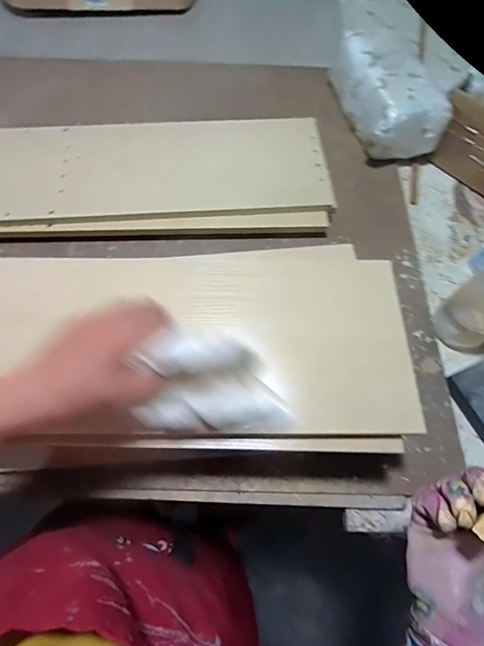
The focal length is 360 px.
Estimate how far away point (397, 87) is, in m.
0.602
